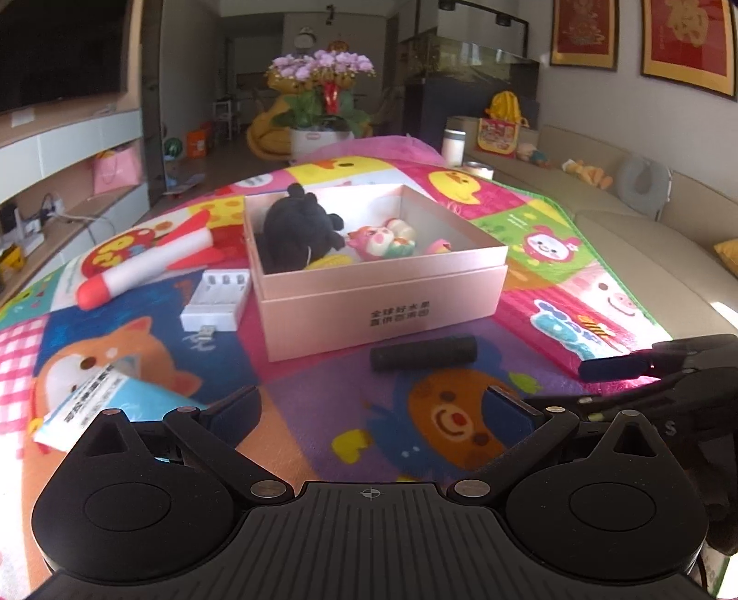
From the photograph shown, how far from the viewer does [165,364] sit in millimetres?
223

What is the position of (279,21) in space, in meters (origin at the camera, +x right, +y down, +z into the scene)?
(-1.453, -4.546, 4.137)

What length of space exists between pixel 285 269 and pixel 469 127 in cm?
205.5

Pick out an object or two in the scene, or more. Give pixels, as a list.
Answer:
- blue packet [108,402]

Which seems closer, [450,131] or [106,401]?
[106,401]

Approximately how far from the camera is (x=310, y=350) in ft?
0.79

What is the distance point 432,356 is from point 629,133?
2169 millimetres

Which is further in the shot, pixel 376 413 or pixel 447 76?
pixel 447 76

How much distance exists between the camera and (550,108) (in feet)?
6.68

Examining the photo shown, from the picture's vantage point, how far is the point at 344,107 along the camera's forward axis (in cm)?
119.1

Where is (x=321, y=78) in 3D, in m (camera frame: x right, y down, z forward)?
(-0.175, -0.820, 1.086)

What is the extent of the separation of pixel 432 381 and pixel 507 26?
123.31 inches

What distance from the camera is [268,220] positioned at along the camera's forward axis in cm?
31.6

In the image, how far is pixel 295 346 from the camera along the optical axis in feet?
0.77

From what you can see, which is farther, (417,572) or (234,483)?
(234,483)

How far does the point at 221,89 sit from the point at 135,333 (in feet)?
20.17

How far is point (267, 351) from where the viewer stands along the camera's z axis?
0.25m

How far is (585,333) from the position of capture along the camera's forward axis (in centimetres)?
30.4
